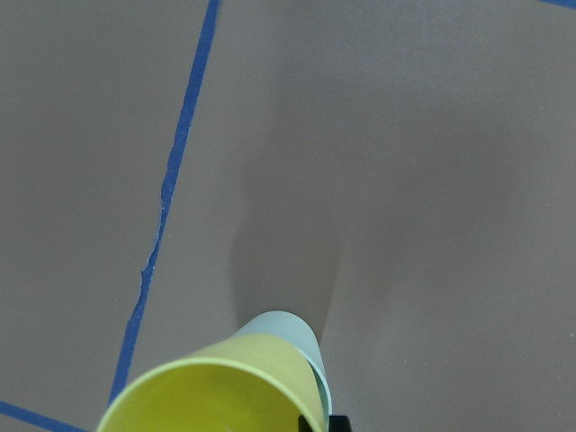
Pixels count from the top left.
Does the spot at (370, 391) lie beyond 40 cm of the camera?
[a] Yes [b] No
[b]
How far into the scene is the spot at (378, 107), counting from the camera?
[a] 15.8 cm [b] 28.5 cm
[b]
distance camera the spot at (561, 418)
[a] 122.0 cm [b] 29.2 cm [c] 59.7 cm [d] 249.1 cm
[b]
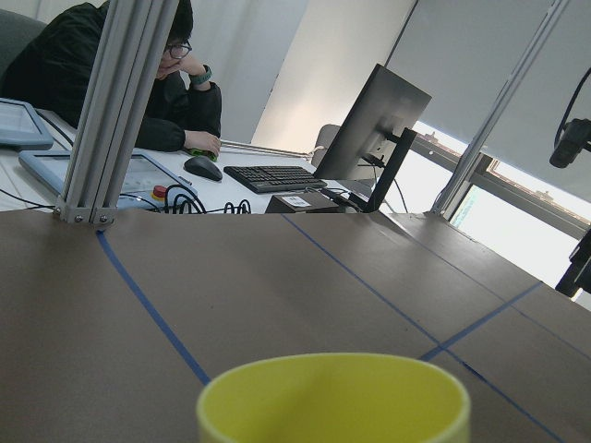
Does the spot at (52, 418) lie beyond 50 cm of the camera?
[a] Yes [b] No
[b]
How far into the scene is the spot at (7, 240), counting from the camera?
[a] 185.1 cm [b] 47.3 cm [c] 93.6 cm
[b]
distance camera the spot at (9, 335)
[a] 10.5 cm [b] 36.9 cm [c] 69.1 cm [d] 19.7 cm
[b]
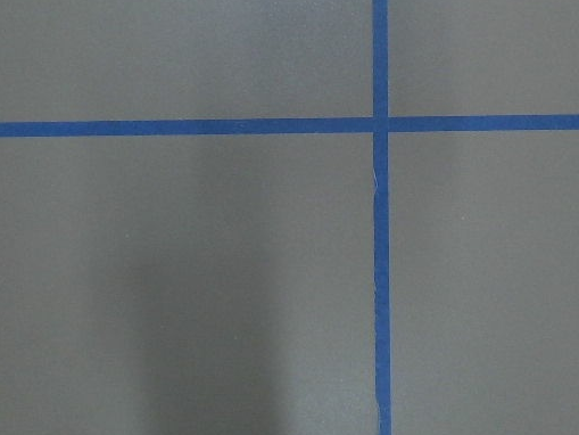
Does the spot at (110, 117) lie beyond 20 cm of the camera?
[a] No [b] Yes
[b]
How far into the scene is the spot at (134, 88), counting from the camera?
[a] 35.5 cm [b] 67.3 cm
[a]
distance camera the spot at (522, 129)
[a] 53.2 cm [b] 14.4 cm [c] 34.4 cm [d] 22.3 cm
[c]
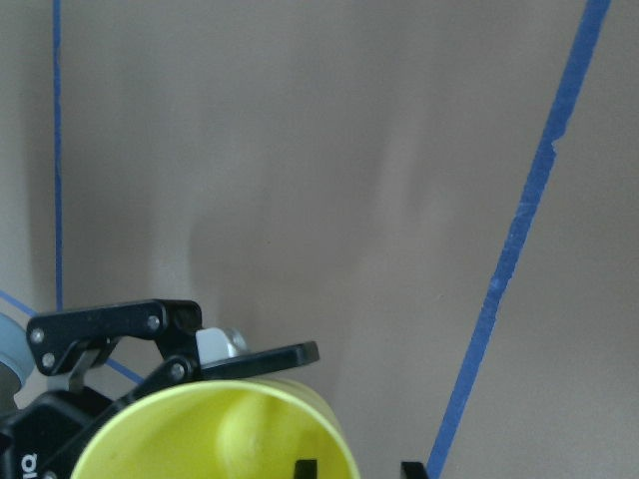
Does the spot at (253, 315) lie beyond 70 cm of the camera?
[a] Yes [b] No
[b]
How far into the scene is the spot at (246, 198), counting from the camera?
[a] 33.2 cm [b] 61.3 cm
[a]
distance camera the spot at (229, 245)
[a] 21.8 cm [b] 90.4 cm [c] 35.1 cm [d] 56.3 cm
[c]
